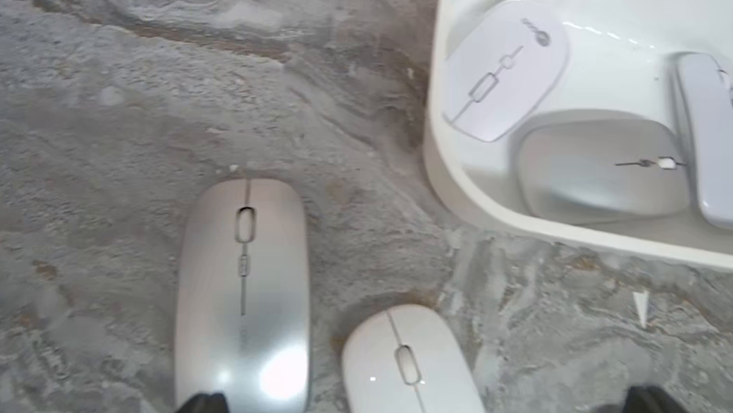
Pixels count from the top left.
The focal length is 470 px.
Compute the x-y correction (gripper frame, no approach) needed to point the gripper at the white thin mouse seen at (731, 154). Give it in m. 0.186m to the right and 0.051m down
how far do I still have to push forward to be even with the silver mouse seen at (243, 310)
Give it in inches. 3.4in
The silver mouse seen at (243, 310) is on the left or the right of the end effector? left
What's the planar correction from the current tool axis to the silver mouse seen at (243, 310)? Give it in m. 0.077m to the left and 0.064m down
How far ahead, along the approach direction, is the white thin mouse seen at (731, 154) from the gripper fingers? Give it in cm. 19.0cm
